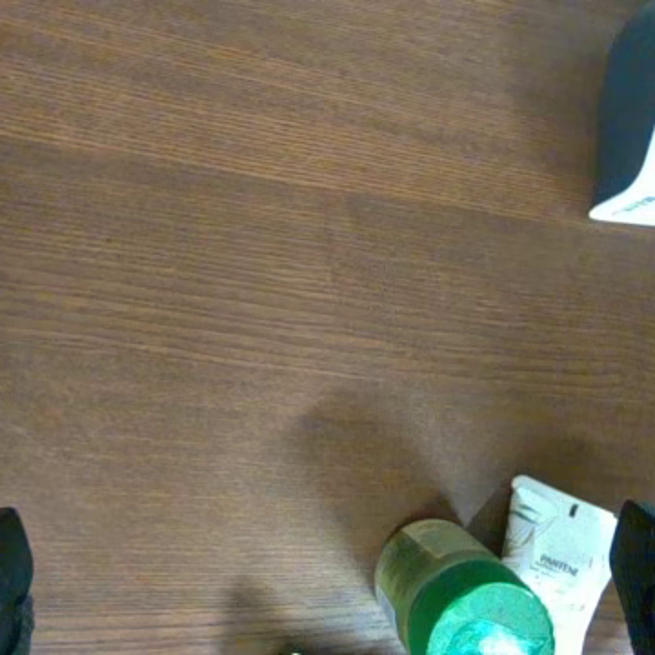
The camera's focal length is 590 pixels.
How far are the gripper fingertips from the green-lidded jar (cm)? 21.1
